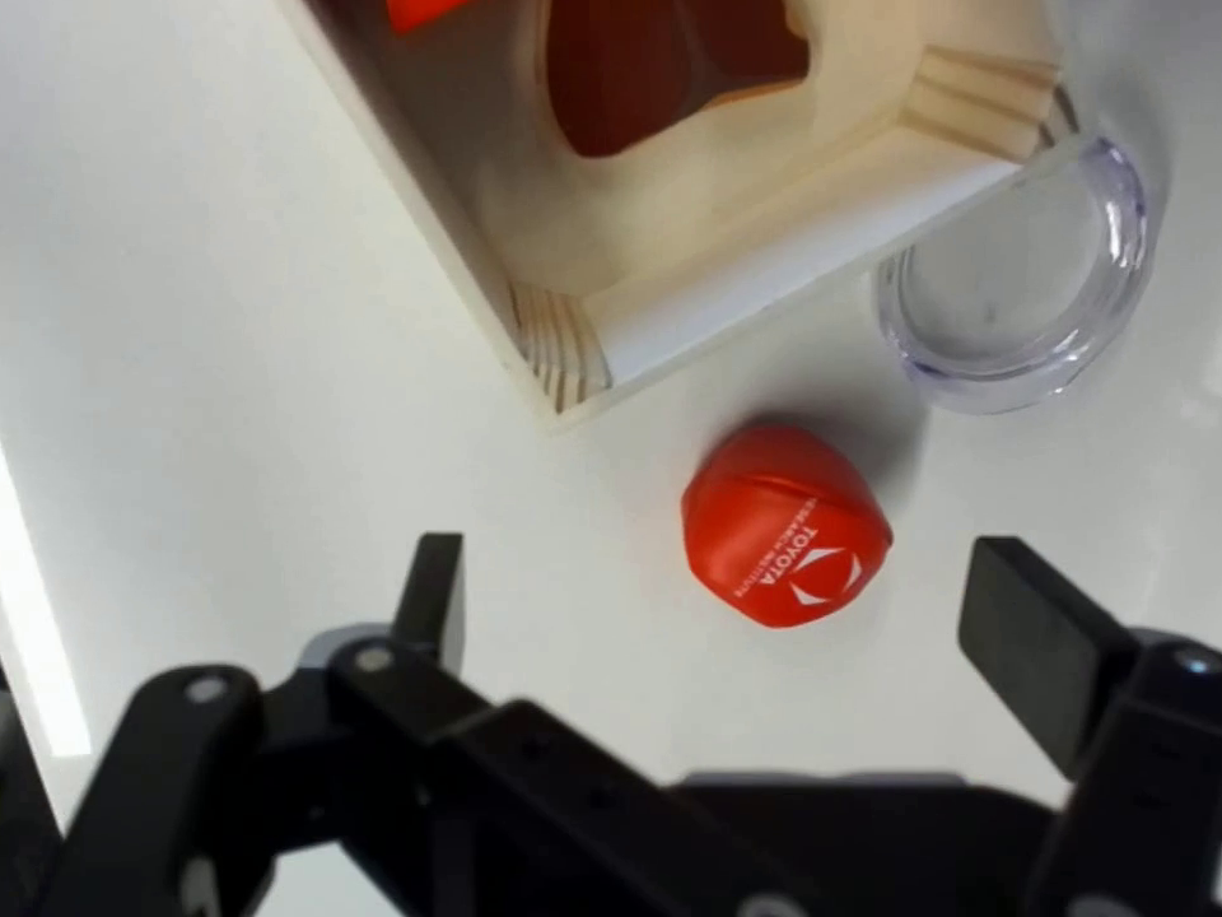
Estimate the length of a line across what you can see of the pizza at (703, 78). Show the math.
True size ≈ 6.2 cm
Edges: (546, 78), (800, 78)
Size in the image = 800 - 546 = 254 px
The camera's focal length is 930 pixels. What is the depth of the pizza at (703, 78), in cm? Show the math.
Depth = focal length · true size / size in the image = 930 · 6.2 / 254 = 22.7 cm
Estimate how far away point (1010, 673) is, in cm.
14.4
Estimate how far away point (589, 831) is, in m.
0.080
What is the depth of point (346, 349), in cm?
26.3
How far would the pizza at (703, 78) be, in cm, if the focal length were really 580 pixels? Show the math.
Depth = focal length · true size / size in the image = 580 · 6.2 / 254 = 14.2 cm
